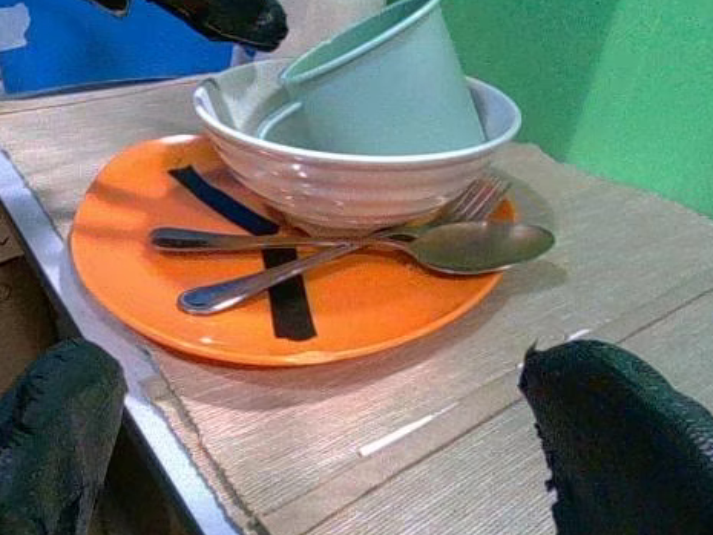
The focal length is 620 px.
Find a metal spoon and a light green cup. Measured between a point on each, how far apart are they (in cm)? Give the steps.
Metal spoon: at (463, 249), depth: about 28.0 cm
Light green cup: at (382, 89), depth: about 26.7 cm
Gap across the image: about 7.8 cm
Depth gap = 28.0 - 26.7 = 1.3 cm
Straight-line distance = sqrt(gap across the image^2 + depth gap^2) = sqrt(7.8^2 + 1.3^2) = 7.9 cm
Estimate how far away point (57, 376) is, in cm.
8.0
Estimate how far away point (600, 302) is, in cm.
29.6
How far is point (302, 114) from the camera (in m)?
0.290
